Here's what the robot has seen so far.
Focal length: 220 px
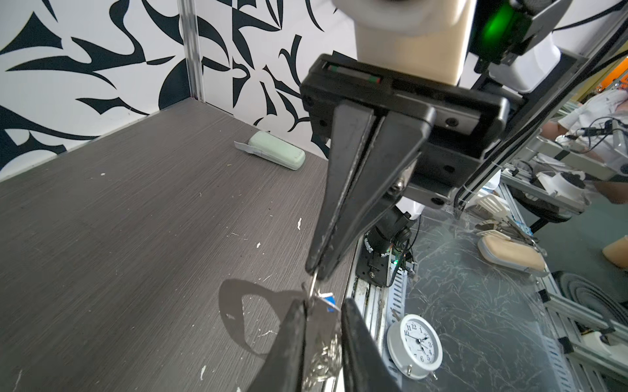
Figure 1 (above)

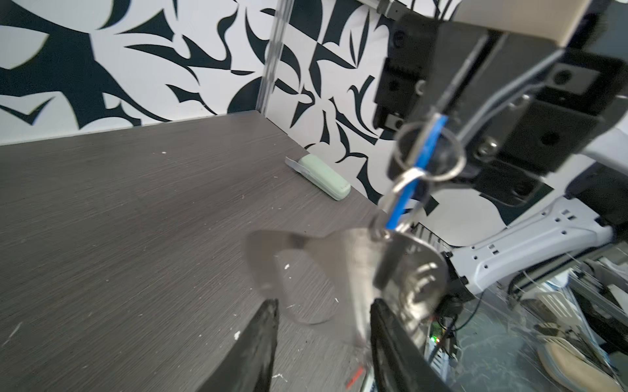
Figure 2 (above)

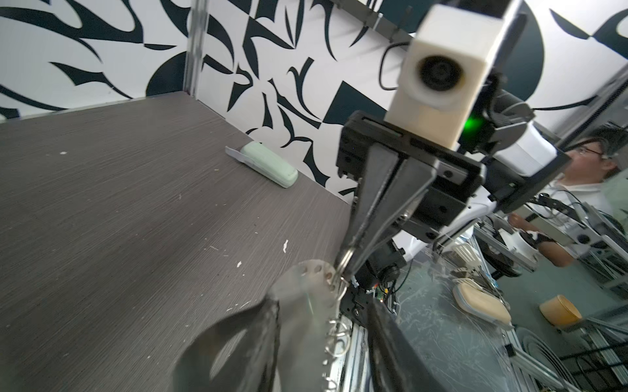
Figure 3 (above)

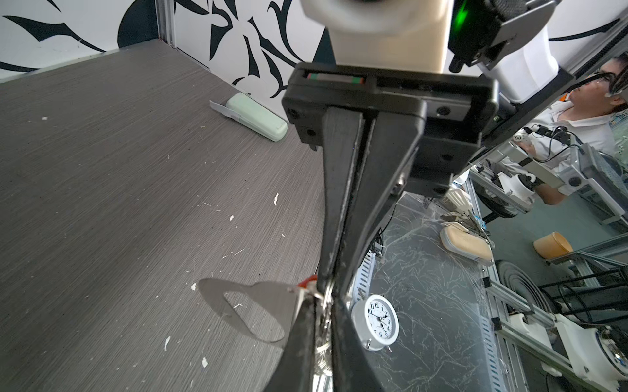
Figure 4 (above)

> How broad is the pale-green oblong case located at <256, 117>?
73 mm.
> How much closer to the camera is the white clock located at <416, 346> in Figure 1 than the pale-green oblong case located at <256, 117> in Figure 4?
230 mm.
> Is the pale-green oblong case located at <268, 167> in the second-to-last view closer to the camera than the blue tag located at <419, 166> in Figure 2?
Nope.
